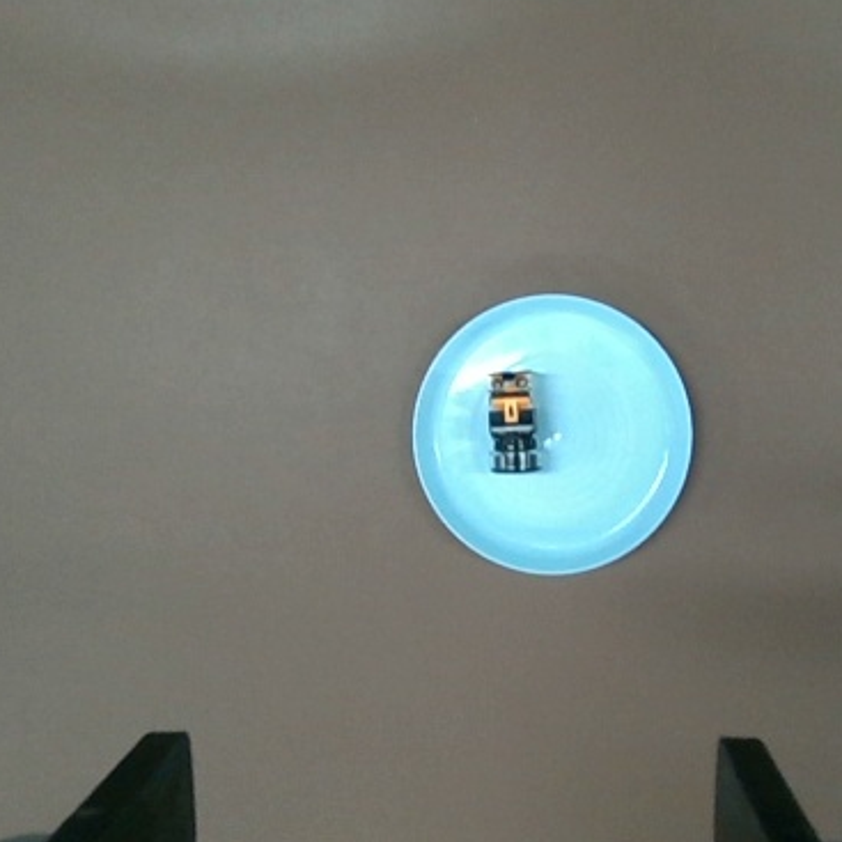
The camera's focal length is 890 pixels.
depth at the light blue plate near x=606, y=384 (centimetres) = 59.3
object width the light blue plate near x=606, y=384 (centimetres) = 18.5
